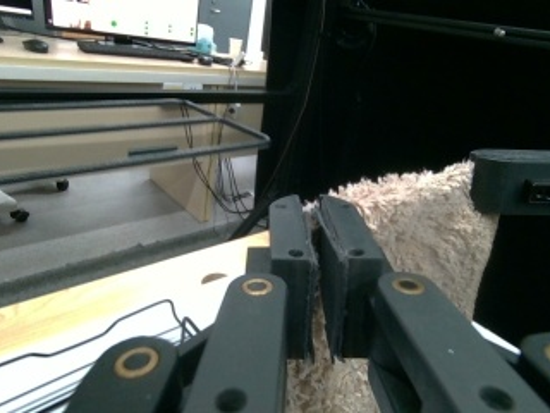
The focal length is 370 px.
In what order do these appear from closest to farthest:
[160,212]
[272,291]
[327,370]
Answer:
1. [272,291]
2. [327,370]
3. [160,212]

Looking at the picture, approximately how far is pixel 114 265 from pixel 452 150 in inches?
51.01

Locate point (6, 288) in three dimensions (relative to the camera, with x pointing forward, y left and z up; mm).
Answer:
(1253, 919, -279)

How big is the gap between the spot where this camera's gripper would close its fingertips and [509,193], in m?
0.095

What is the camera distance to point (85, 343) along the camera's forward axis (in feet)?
1.282

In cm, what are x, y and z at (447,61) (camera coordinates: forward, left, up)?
(117.9, -54.5, 45.9)

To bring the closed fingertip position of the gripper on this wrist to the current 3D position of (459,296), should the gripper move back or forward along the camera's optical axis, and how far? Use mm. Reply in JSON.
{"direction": "forward", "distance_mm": 61}

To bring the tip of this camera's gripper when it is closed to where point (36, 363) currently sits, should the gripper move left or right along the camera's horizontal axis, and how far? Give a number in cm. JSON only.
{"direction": "left", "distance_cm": 24.1}

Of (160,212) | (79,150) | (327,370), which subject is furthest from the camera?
(160,212)

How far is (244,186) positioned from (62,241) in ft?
2.872

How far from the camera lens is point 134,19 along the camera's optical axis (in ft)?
5.075

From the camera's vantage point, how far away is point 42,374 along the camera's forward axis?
0.349 meters

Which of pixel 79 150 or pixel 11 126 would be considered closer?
pixel 11 126

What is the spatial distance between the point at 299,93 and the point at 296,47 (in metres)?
0.167

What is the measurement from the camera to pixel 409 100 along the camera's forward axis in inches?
51.80

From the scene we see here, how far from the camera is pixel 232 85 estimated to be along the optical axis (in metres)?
1.604

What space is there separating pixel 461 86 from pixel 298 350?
129.2 centimetres

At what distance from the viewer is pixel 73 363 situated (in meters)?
0.366

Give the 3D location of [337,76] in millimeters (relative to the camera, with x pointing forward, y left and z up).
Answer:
(1460, -245, 508)

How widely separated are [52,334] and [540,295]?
118.6 centimetres

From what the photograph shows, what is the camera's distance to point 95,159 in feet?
4.561

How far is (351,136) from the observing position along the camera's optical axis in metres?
1.537

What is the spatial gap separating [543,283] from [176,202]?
63.43 inches

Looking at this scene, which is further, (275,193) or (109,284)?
(275,193)

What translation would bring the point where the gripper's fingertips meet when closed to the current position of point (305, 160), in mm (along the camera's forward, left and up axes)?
(1471, -119, 201)

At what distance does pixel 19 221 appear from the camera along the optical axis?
1586 mm

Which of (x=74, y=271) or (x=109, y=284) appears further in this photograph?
(x=74, y=271)
